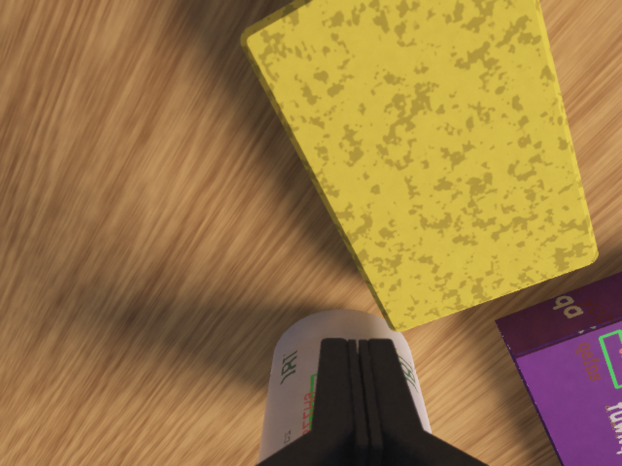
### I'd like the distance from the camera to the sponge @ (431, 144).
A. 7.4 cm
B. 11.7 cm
B

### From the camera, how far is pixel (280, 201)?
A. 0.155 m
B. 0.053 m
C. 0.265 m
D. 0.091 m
A

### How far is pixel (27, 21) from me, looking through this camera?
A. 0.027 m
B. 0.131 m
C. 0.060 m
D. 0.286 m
B

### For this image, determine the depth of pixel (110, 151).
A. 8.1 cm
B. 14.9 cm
B

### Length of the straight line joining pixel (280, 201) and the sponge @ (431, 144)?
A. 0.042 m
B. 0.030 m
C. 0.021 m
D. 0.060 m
D

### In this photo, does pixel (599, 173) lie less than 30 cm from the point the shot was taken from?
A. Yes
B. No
A

